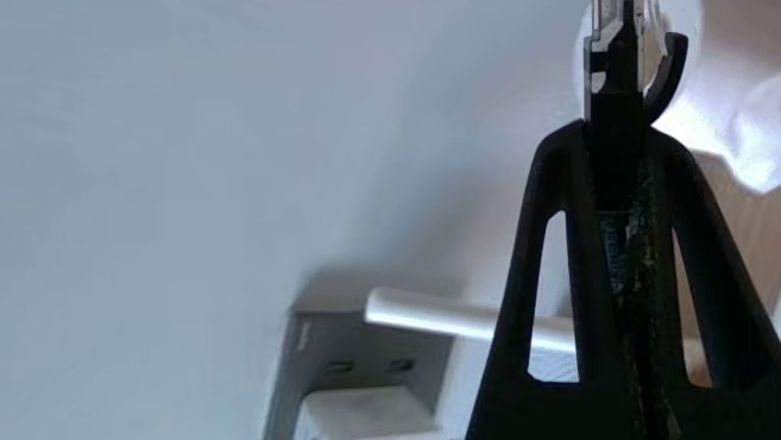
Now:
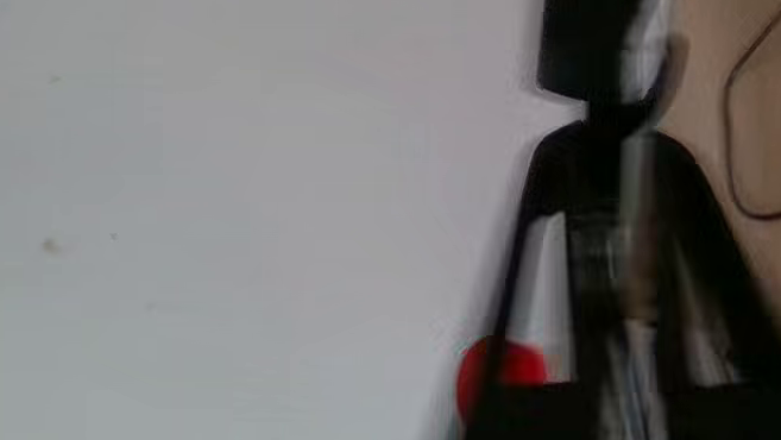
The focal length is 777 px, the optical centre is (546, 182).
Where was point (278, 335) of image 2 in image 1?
out of view
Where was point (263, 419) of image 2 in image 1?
out of view
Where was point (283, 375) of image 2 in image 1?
out of view
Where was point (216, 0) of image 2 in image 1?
out of view
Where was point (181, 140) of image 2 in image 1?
out of view
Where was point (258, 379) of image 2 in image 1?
out of view
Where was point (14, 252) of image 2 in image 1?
out of view
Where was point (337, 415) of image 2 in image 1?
out of view
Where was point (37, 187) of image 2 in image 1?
out of view
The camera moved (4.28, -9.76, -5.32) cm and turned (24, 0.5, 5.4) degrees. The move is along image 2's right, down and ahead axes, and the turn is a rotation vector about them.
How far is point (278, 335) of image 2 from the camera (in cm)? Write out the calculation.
Same point in image 1: out of view, so can't triangulate
Estimated depth ≈ 41.0 cm
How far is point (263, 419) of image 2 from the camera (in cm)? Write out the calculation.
Same point in image 1: out of view, so can't triangulate
Estimated depth ≈ 40.0 cm
